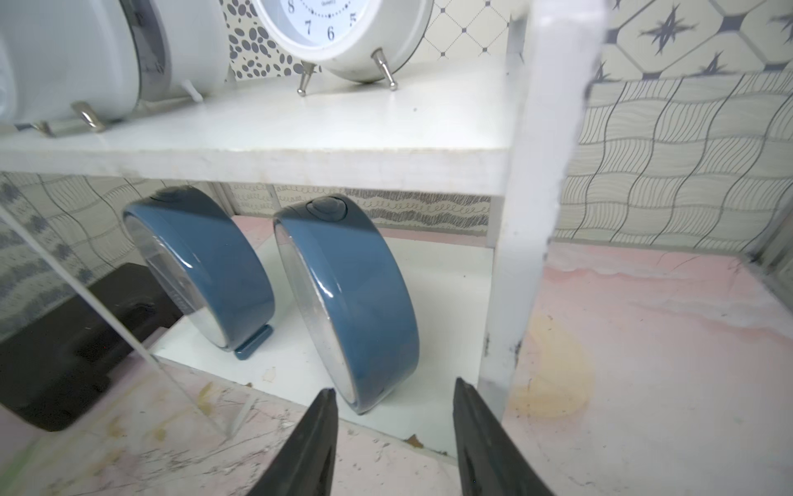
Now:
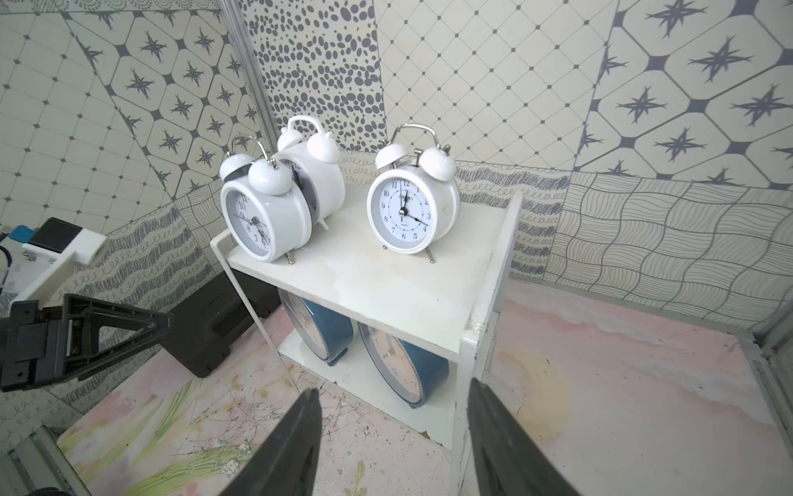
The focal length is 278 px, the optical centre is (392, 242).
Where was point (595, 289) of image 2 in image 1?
[580, 235]
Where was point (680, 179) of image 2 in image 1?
[669, 76]
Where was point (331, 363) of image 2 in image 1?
[242, 355]
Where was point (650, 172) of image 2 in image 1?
[636, 72]
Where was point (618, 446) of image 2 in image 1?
[662, 403]
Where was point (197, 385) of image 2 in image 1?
[46, 444]
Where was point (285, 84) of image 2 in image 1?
hidden
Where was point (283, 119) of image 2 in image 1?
hidden
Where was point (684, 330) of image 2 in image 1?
[683, 259]
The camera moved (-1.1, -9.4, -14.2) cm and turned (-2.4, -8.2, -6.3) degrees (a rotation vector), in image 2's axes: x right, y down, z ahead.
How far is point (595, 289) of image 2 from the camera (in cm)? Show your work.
Match in image 1: (580, 235)
Lens distortion: small
With the camera's turn undone = (580, 235) rotated by (2.4, 8.2, 6.3) degrees = (645, 247)
Disparity in x = 645 - 595 = 50 px
Pixels from centre = 645 - 392 = 253 px
Depth = (focal length · move right - pixels from centre · move ahead) / disparity = (278 · (-1.1) - 253 · (-14.2)) / 50 = (-305.8 - (-3592.6)) / 50 = 3286.8 / 50 = 65.7 cm
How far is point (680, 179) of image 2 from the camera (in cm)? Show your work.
Match in image 1: (669, 76)
Lens distortion: small, but non-square pixels can throw off triangulation
Depth ≈ 47.6 cm
